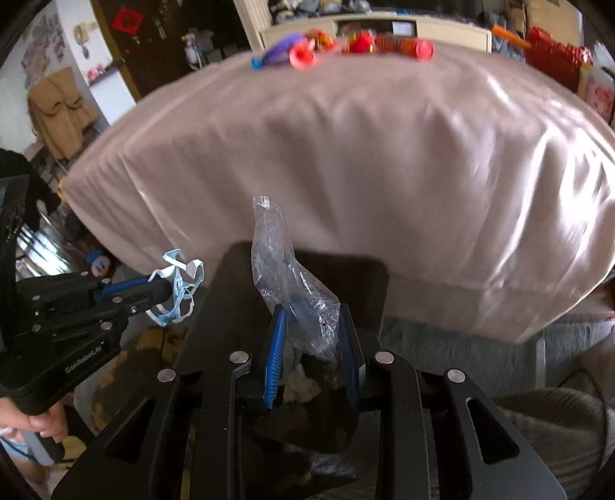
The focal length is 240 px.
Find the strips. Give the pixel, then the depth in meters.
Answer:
(177, 288), 0.152 meters

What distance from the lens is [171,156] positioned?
193 millimetres

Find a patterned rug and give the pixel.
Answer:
(152, 341)

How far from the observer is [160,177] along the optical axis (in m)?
0.219

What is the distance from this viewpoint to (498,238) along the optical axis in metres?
0.153

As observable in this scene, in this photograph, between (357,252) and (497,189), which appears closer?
(497,189)

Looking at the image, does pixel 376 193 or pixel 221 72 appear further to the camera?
pixel 221 72

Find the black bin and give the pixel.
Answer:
(348, 270)

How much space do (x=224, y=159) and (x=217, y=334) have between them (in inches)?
6.69

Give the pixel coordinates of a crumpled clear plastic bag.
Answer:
(278,262)

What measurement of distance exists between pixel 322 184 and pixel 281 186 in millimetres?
36

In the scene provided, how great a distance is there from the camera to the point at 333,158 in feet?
0.518

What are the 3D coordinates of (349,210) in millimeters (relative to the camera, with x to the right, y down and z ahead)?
(34, -33, 196)

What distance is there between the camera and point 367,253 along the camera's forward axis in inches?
9.18

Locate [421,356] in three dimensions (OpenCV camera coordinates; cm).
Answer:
(20.1, 18.7, 36.4)

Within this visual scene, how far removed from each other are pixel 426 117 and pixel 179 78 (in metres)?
2.670

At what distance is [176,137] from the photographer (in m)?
0.177

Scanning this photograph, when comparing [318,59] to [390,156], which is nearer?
[390,156]

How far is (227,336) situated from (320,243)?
0.442 ft

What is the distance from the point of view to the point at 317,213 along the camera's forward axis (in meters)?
0.211

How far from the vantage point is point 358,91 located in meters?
0.134
